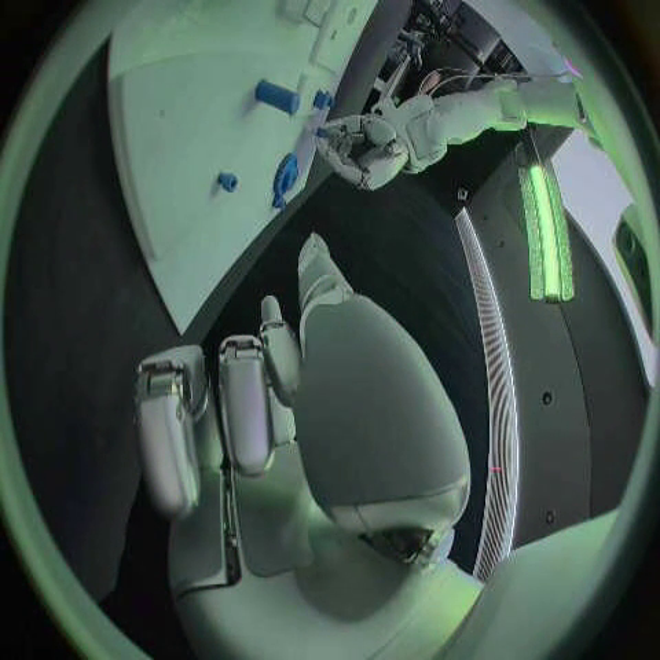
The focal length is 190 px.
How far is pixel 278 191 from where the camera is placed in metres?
0.276

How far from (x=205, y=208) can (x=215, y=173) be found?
0.092 ft

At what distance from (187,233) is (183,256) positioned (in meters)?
0.021

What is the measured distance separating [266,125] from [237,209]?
3.50 inches

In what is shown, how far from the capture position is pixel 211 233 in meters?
0.170

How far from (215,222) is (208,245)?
2.4 cm

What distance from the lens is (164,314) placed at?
155 mm

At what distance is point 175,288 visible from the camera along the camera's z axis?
0.494 ft

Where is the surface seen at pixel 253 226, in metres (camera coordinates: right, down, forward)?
(-0.119, -0.137, 0.277)

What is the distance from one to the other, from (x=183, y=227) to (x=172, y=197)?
3.0 centimetres

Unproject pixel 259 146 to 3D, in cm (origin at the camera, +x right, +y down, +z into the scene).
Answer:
(-7.5, -16.5, 16.2)

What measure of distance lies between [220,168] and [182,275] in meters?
0.093

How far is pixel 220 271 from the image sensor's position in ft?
0.791

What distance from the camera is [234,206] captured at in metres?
0.190

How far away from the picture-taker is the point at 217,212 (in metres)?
0.163

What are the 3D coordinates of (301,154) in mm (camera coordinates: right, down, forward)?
(-46, -271, 297)

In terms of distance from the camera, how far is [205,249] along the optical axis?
175 millimetres

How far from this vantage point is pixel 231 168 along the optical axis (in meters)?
0.142
